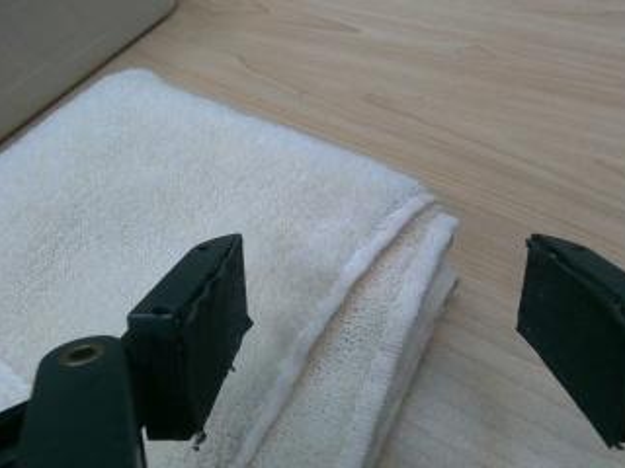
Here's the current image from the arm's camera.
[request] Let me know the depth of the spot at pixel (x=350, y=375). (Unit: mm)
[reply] approx. 105 mm
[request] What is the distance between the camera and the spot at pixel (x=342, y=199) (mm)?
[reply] approx. 123 mm
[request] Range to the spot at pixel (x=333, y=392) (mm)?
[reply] approx. 105 mm
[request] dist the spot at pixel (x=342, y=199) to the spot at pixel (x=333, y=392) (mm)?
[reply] approx. 53 mm
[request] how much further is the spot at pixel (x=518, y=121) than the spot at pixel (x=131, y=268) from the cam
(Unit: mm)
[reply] approx. 63 mm
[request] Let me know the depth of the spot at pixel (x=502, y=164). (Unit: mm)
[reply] approx. 182 mm
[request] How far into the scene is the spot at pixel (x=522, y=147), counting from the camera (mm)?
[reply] approx. 185 mm
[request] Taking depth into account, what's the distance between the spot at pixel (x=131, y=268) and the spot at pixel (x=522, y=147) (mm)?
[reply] approx. 166 mm
